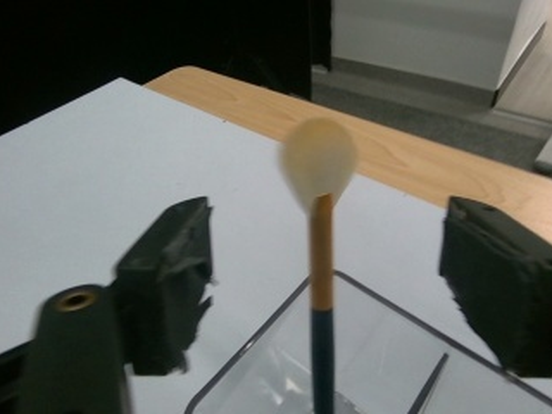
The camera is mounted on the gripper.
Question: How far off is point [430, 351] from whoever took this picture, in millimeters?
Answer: 198mm.

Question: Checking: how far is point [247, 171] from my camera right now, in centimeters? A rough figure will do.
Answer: 32cm.

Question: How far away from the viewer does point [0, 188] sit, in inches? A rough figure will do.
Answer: 14in.

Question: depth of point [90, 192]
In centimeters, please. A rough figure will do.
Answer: 33cm.

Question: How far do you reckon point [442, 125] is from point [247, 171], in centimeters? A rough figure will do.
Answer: 131cm.

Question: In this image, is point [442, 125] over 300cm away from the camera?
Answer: No.

